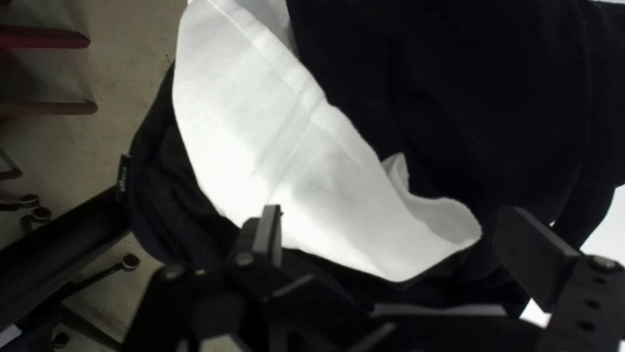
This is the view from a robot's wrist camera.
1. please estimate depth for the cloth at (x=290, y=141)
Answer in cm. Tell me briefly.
Roughly 18.9 cm.
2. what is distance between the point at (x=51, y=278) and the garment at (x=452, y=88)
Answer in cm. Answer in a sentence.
It's about 19.2 cm.
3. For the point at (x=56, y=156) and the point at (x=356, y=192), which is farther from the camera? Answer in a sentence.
It would be the point at (x=56, y=156).
